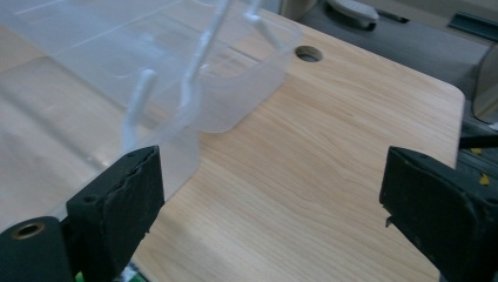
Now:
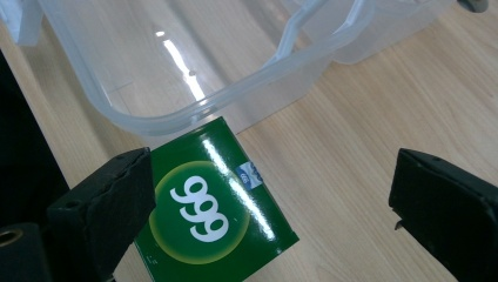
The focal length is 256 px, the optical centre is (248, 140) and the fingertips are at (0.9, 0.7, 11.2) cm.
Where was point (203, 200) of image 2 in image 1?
out of view
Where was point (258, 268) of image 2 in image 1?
out of view
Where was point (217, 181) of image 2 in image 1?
out of view
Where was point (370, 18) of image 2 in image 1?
[198, 96]
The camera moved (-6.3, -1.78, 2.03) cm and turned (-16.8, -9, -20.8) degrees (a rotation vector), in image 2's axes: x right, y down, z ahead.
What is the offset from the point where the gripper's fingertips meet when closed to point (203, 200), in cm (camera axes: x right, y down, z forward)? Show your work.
Same point in image 1: out of view, so can't triangulate
Depth by eye ≈ 14.0 cm
Right of the camera = (x − centre x) × depth ÷ focal length = (203 − 248) × 14.0 ÷ 256 = -2.5 cm
Down from the camera = (y − centre y) × depth ÷ focal length = (200 − 140) × 14.0 ÷ 256 = 3.3 cm
From the fingertips = (right, down, depth) − fingertips = (-2.5, 3.3, 14.0) − (0.9, 0.7, 11.2) = (-3.4, 2.6, 2.8) cm
If I closed now, would that point be between the fingertips? no
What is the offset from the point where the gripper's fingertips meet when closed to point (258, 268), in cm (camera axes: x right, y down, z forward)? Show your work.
Same point in image 1: out of view, so can't triangulate
Depth by eye ≈ 13.2 cm
Right of the camera = (x − centre x) × depth ÷ focal length = (258 − 248) × 13.2 ÷ 256 = 0.5 cm
Down from the camera = (y − centre y) × depth ÷ focal length = (268 − 140) × 13.2 ÷ 256 = 6.6 cm
From the fingertips = (right, down, depth) − fingertips = (0.5, 6.6, 13.2) − (0.9, 0.7, 11.2) = (-0.4, 5.9, 2.0) cm
If I closed now, would that point be between the fingertips? no
